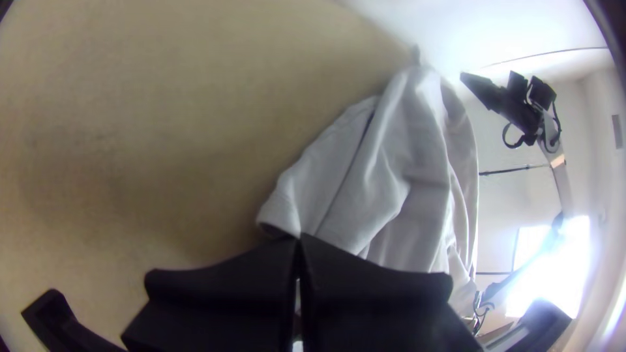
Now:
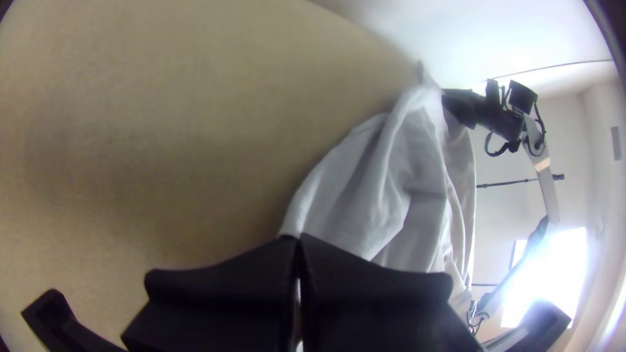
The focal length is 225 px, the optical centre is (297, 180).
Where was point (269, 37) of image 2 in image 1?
[252, 28]
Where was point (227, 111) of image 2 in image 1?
[207, 106]
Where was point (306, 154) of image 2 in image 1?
[292, 145]
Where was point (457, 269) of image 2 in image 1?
[461, 261]
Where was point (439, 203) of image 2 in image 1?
[442, 193]
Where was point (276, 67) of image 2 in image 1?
[259, 58]
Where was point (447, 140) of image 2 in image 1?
[448, 125]
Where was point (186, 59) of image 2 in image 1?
[165, 57]
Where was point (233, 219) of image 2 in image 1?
[217, 216]
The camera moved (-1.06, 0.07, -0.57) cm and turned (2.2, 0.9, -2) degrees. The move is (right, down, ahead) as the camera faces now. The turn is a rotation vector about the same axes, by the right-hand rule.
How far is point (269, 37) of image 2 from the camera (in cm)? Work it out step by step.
Match in image 1: (252, 28)
Lens distortion: too large to triangulate
Depth ≈ 14.4 cm
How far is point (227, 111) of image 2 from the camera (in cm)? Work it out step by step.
Match in image 1: (207, 106)
Lens distortion: too large to triangulate
Depth ≈ 12.1 cm
